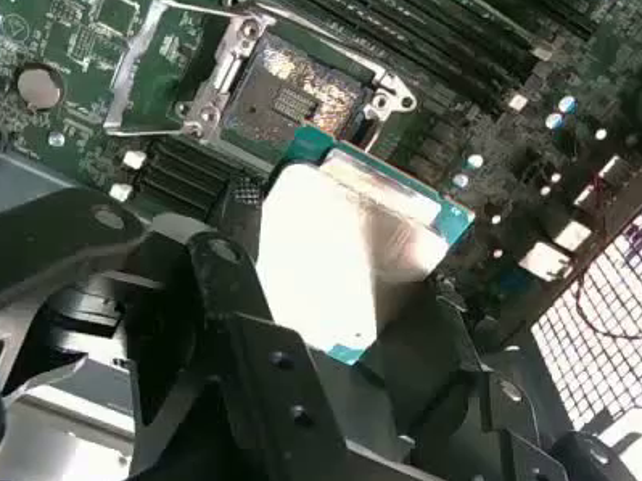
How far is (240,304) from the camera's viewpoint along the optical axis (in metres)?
0.10

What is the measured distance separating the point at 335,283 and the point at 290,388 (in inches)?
2.53

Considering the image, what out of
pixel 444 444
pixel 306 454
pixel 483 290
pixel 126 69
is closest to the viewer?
pixel 306 454

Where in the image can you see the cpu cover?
(134, 66)

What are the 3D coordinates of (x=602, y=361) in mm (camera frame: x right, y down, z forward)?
(127, 55, 289)

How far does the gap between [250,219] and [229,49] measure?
18.5cm

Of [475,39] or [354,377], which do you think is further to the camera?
[354,377]

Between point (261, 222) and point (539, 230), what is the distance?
0.24 m

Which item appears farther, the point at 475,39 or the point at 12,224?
the point at 475,39

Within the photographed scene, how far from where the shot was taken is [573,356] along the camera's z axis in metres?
0.31

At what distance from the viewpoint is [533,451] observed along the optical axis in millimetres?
96

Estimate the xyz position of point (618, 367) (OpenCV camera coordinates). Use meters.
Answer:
(0.130, 0.056, 0.279)

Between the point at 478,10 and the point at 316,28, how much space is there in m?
0.07

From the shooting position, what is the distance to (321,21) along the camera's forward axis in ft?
0.98

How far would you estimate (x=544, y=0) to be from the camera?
0.29 metres

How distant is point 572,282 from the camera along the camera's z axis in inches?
13.11

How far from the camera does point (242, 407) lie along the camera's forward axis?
77 mm

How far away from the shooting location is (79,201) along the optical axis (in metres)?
0.10
